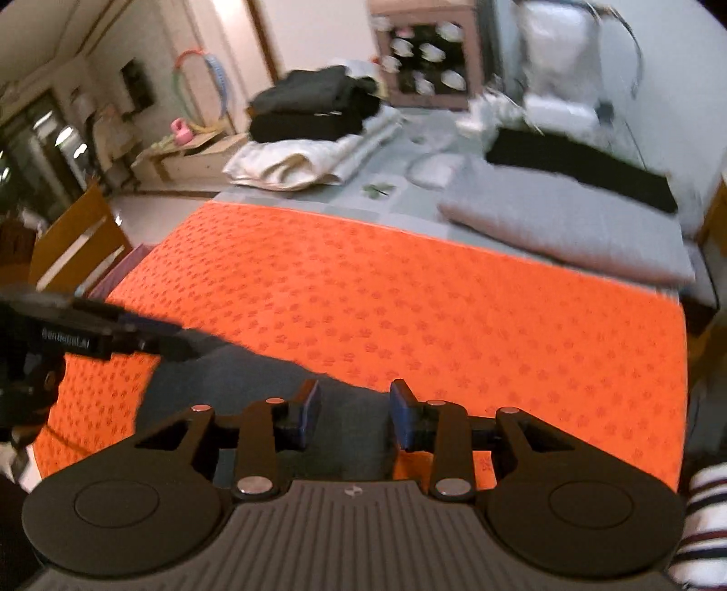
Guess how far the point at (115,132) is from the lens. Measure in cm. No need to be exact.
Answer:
314 cm
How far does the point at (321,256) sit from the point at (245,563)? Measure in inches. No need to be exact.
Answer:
15 in
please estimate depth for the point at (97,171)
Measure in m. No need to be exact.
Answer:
3.43 m
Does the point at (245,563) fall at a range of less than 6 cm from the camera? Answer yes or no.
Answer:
yes
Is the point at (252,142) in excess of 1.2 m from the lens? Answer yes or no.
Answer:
no
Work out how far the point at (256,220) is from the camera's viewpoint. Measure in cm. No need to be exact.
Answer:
51 cm
